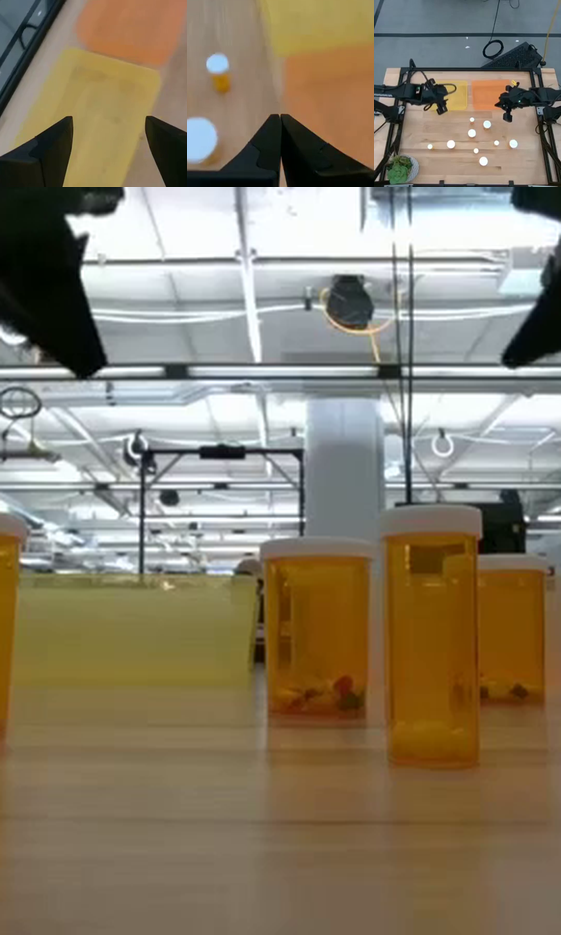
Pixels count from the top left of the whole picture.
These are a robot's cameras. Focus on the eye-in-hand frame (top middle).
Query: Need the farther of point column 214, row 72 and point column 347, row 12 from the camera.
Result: point column 347, row 12
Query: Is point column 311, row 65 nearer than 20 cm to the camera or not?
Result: nope
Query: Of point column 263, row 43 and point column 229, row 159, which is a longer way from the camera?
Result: point column 263, row 43
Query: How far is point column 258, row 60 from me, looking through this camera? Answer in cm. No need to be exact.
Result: approx. 34 cm
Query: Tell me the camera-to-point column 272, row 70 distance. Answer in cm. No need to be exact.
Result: approx. 34 cm
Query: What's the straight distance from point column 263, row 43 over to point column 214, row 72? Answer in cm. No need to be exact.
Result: approx. 12 cm
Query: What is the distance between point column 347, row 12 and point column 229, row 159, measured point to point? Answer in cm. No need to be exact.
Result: approx. 31 cm
